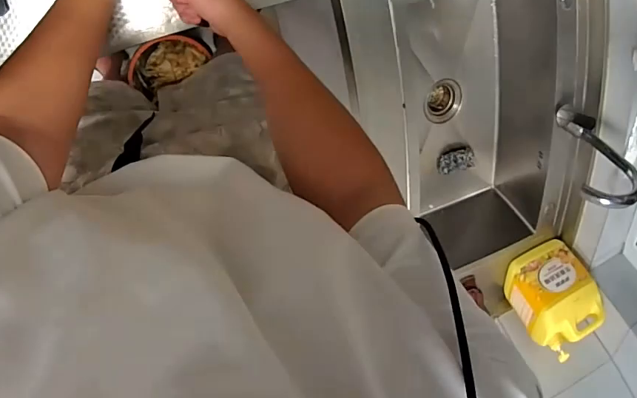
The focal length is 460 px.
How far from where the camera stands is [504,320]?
113.0cm

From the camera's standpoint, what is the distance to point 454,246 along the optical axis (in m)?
1.265

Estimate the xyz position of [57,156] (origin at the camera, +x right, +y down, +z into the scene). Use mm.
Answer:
(-216, -33, 336)

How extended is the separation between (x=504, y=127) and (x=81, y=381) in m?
1.076

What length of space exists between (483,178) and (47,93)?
1067 mm

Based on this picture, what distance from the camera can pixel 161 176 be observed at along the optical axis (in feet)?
1.384

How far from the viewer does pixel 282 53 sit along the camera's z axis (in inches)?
19.22

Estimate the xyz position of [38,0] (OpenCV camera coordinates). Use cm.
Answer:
(-36.2, -26.7, 48.3)

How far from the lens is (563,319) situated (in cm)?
92.8

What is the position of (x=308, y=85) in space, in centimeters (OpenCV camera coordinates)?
(-0.8, -11.7, 47.0)

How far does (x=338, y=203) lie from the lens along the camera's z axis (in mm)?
425

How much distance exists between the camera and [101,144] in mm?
569

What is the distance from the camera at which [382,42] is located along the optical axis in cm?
68.3

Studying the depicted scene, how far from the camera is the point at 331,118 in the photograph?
18.00 inches
